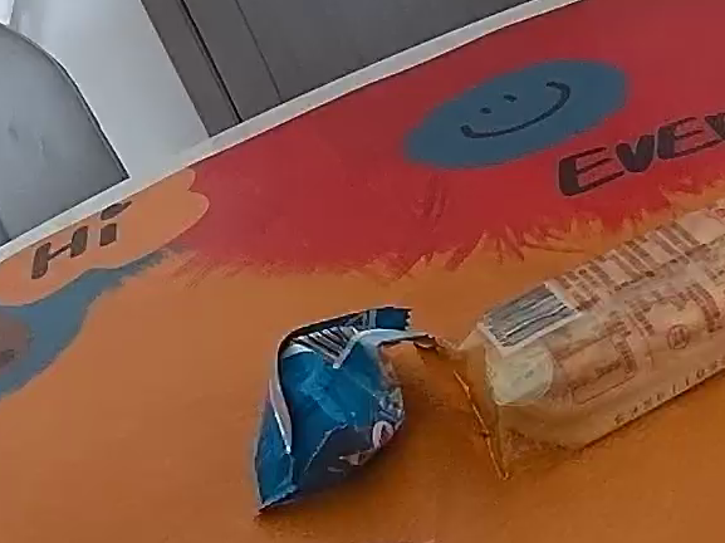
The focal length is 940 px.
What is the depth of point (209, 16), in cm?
169.4
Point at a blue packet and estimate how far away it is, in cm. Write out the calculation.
Location: (333, 391)
Opposite edges: (315, 490), (359, 313)
Apparent size = √((359 - 315)² + (490 - 313)²) = 182 px
Actual size ≈ 4.3 cm
Depth = focal length · actual size / apparent size = 940 · 4.3 / 182 = 22.2 cm
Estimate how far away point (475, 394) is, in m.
0.20
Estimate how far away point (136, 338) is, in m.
0.33
